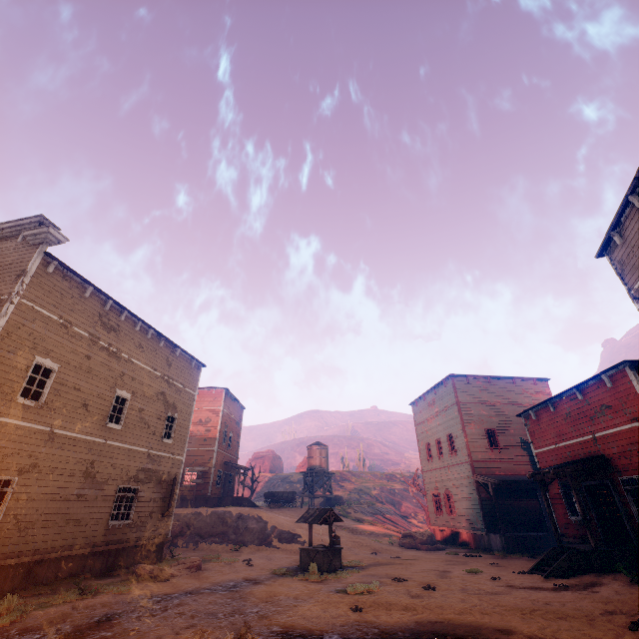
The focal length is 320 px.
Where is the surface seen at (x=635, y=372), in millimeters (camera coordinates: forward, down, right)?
(12047, 2014, 11915)

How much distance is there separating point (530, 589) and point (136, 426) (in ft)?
57.3

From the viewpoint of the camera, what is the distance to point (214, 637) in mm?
6773

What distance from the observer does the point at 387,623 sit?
7504mm

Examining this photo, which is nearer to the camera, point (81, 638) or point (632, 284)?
point (81, 638)

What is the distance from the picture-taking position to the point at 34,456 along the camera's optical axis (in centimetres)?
1148

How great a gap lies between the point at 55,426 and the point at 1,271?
6.40 meters

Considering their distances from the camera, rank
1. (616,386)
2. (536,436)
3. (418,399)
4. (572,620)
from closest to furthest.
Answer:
(572,620) → (616,386) → (536,436) → (418,399)

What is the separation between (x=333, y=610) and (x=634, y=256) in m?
14.7

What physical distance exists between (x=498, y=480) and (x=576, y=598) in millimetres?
10414

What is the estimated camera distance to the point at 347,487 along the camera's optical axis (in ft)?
153

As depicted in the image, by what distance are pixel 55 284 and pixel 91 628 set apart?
11555 millimetres

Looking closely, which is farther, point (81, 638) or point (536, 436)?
point (536, 436)

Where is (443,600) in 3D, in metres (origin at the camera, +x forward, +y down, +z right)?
(9.27, 8.16, 3.61)

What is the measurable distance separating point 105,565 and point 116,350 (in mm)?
9281

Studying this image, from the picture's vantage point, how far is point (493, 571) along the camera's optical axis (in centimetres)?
1308

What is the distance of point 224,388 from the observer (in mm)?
34375

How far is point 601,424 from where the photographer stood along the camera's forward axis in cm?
1352

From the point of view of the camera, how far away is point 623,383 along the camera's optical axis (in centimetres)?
1245

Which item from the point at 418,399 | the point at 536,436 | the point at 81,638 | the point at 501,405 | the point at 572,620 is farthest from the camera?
the point at 418,399

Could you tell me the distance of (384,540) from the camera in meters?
23.1

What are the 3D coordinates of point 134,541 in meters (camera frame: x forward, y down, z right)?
(15.27, 10.62, -8.85)

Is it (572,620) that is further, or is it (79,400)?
(79,400)
